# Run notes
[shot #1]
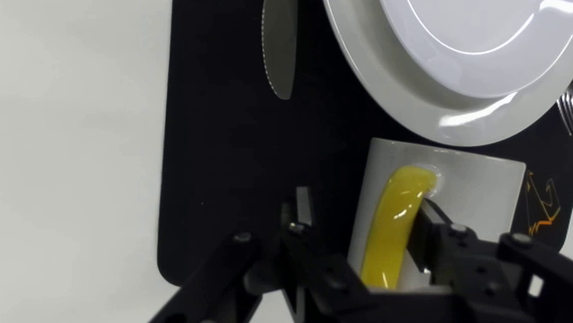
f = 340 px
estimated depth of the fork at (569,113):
0.295 meters
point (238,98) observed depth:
0.196 meters
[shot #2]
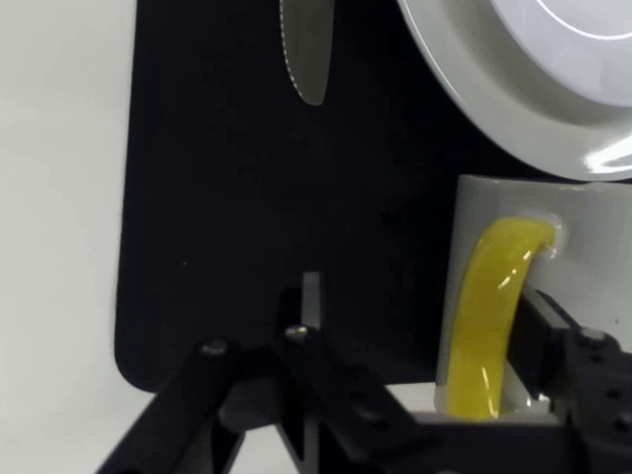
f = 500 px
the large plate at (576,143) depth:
0.213 meters
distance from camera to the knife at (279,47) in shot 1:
0.200 meters
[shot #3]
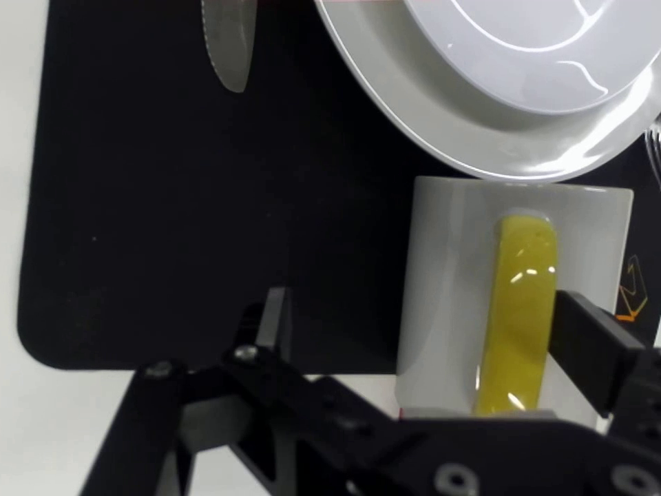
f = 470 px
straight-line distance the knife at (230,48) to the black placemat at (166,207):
0.066 meters
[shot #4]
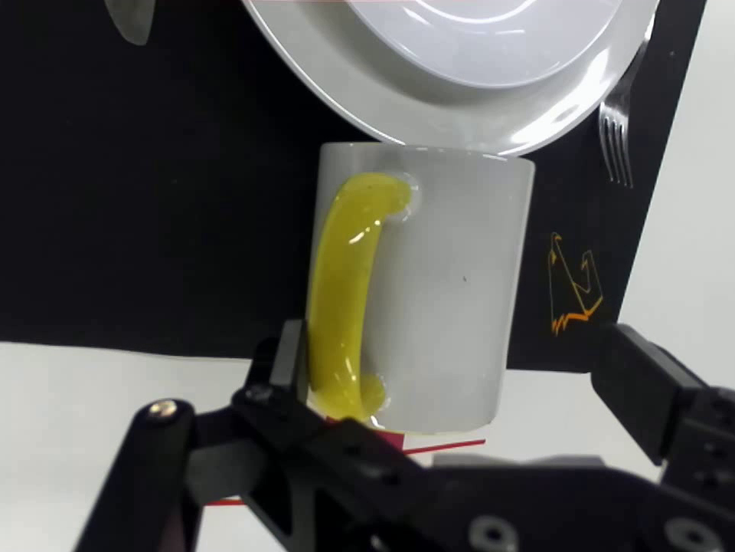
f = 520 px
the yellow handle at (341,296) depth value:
0.156 meters
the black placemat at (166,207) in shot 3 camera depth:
0.183 meters
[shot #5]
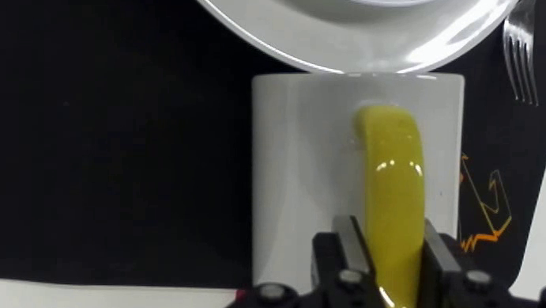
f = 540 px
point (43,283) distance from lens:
0.213 meters
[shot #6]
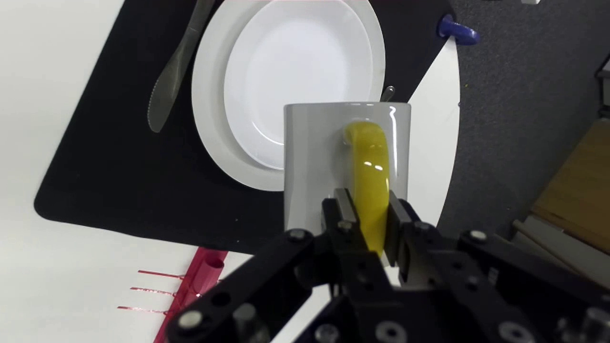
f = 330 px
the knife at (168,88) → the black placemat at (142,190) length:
0.110 meters
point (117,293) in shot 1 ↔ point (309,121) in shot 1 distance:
0.148 meters
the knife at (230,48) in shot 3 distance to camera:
0.181 meters
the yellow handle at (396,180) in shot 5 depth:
0.149 meters
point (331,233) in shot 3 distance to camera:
0.213 meters
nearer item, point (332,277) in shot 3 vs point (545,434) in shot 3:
Point (545,434) in shot 3
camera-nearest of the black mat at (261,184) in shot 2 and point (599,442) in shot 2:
Point (599,442) in shot 2
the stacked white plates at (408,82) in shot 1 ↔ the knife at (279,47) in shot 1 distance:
0.080 meters
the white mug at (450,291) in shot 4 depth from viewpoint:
0.171 meters
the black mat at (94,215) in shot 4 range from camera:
0.193 meters
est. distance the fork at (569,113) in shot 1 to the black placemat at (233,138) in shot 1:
0.291 meters
